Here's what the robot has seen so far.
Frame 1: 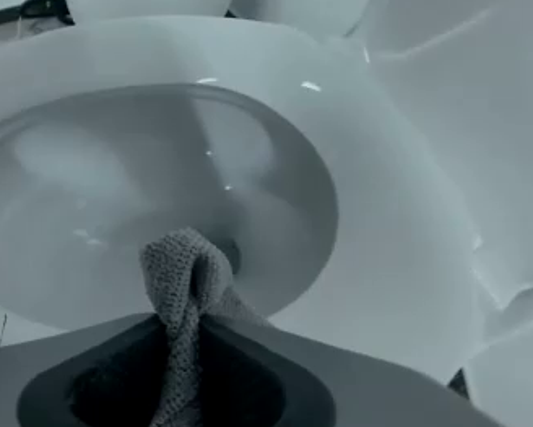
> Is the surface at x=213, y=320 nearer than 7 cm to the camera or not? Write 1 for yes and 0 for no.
0
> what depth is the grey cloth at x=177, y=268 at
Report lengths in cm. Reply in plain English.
The grey cloth at x=177, y=268 sits about 9.5 cm away.
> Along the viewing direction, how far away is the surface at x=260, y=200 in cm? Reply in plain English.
37.2 cm from the camera.
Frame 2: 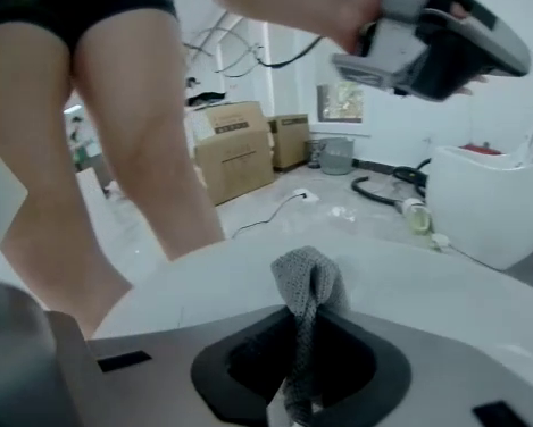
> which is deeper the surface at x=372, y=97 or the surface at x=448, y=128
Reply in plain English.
The surface at x=372, y=97, by depth.
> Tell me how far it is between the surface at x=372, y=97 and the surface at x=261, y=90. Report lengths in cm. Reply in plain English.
approx 179.1 cm
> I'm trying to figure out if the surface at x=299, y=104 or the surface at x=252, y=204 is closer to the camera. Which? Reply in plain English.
The closer one is the surface at x=252, y=204.
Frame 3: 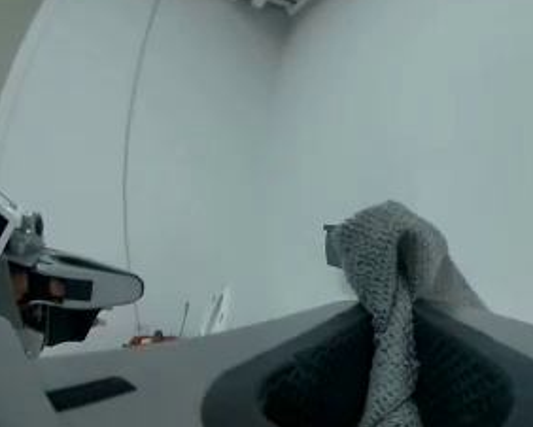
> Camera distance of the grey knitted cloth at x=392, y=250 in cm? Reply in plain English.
Depth: 9.4 cm.
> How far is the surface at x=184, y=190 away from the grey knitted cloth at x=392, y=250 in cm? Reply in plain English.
My estimate is 189.5 cm.
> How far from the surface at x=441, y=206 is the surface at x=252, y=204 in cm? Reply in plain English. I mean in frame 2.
113.1 cm or so.
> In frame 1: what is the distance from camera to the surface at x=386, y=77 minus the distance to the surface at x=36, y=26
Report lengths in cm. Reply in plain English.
Looks like -43.8 cm.
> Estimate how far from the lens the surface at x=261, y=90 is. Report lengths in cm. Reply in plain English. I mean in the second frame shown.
It's roughly 241.6 cm from the lens.
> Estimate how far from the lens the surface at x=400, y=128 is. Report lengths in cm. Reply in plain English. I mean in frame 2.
Approximately 111.2 cm.
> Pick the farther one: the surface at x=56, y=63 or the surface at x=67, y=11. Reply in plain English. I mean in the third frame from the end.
That's the surface at x=67, y=11.
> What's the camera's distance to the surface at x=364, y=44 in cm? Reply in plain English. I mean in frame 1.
28.1 cm from the camera.
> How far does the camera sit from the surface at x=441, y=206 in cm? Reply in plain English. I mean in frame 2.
It's 52.7 cm away.
